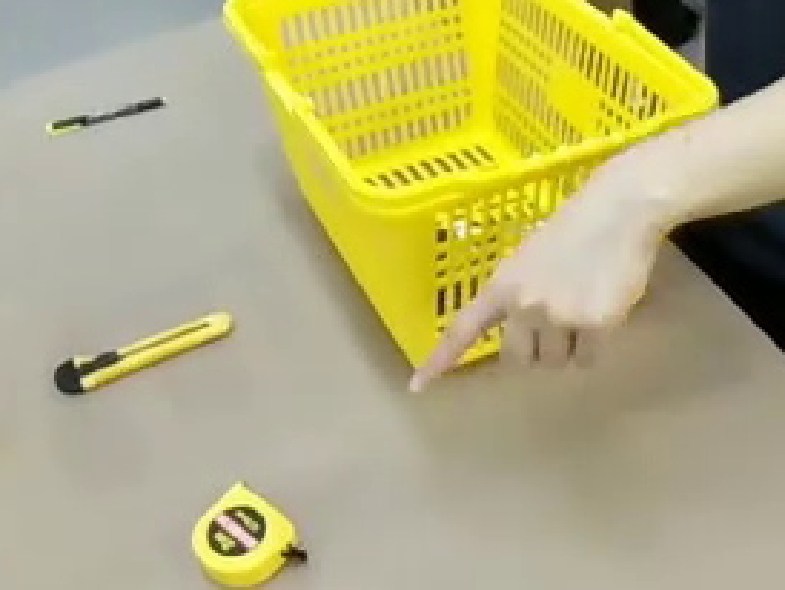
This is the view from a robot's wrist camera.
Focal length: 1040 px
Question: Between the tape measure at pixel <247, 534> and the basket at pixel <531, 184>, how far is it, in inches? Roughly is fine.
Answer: 11 inches

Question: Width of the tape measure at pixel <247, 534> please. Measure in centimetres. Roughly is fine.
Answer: 6 centimetres

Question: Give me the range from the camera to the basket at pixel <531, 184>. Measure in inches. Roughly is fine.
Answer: 24 inches

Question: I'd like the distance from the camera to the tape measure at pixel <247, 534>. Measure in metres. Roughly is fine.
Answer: 0.64 metres

